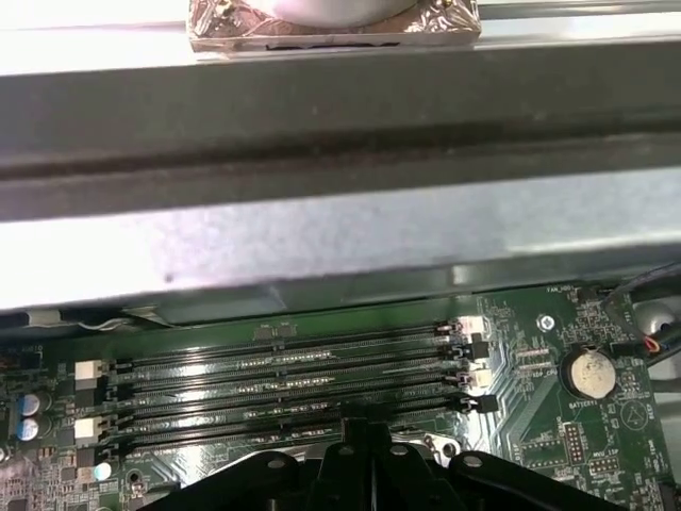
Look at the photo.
Say the depth of point (x=79, y=457). Tell me briefly. It's about 15 cm away.
Farther one, point (x=555, y=440) or point (x=663, y=309)? Tell me briefly. Point (x=663, y=309), by depth.
What's the range from the camera to point (x=452, y=348)? Tell me briefly. That's 18 cm.
What's the depth to point (x=296, y=414)? Tell me briefly. 17 cm from the camera.
what is distance of point (x=553, y=495) to the camera
Tell me briefly. I'd estimate 9 cm.
Range to point (x=394, y=351)? Tell me briefly. 18 cm from the camera.
